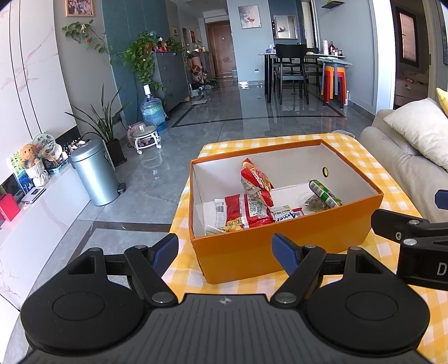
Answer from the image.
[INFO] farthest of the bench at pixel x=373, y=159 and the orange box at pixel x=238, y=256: The bench.
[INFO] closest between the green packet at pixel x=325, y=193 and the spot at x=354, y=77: The green packet at pixel x=325, y=193.
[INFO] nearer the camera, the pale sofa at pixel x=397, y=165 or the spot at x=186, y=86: The pale sofa at pixel x=397, y=165.
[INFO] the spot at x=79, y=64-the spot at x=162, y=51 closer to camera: The spot at x=79, y=64.
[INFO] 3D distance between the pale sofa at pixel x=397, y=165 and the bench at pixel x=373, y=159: 18 centimetres.
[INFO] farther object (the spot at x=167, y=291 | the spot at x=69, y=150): The spot at x=69, y=150.
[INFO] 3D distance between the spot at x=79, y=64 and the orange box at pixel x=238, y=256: 205 centimetres.
